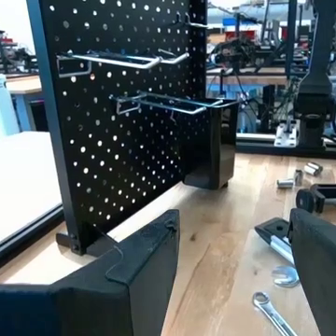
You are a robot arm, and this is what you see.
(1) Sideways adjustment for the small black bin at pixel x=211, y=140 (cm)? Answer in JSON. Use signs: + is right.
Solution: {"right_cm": -1.1}
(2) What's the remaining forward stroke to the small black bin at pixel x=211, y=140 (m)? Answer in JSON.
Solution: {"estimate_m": 0.344}
